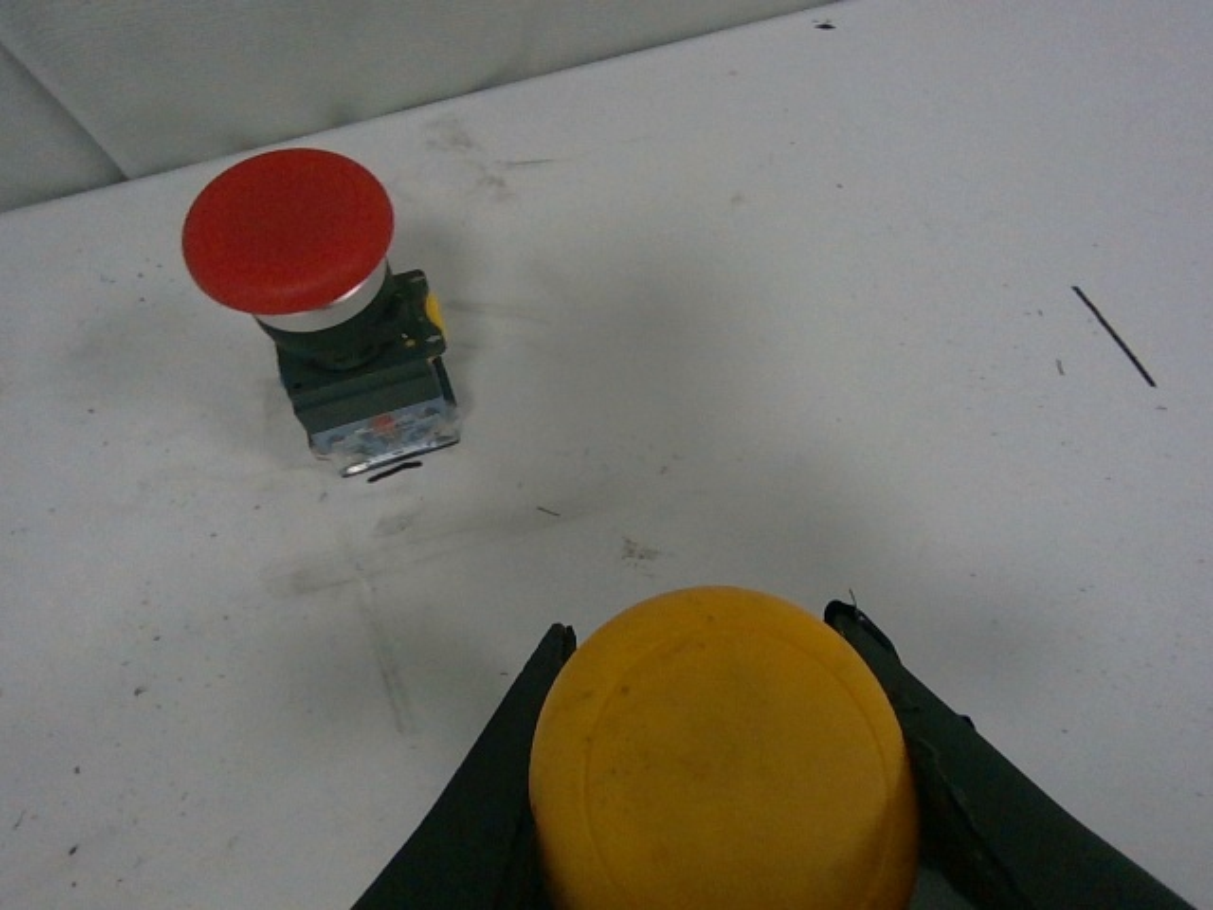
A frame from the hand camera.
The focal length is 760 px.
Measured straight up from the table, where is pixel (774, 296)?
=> 0.0 inches
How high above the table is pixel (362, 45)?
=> 1.2 inches
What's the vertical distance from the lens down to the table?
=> 7.1 inches
